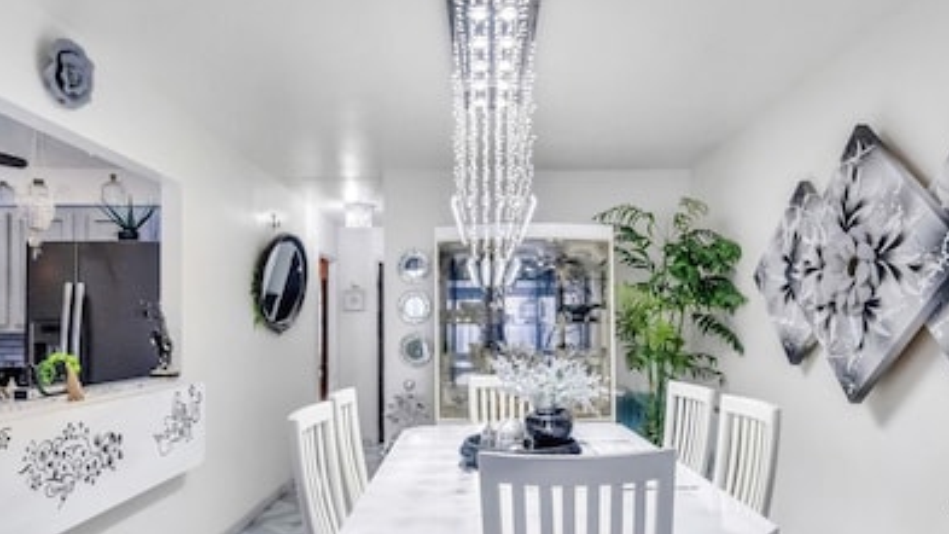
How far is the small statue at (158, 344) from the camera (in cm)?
318.2
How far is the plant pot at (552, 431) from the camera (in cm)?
244.3
